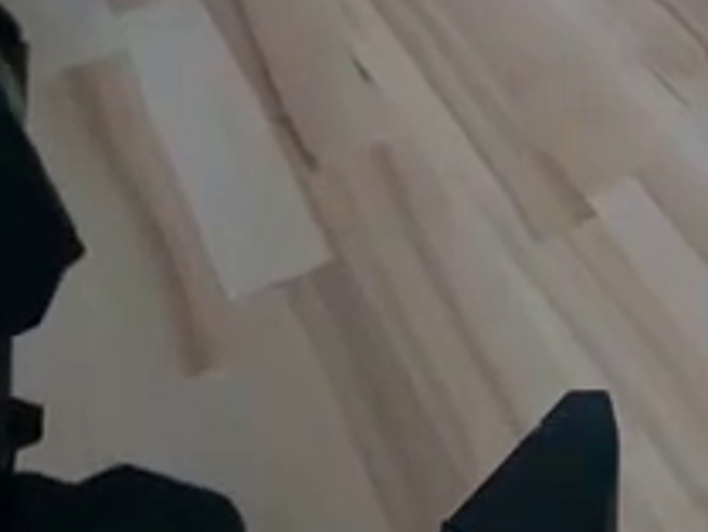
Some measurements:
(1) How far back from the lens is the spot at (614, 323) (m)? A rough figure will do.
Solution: 0.38
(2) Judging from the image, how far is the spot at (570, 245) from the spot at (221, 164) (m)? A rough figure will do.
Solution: 0.15
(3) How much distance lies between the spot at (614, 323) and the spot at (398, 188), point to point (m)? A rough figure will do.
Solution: 0.11
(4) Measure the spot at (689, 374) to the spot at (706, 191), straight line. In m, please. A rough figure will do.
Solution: 0.09
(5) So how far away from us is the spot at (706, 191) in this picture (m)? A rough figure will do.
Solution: 0.41
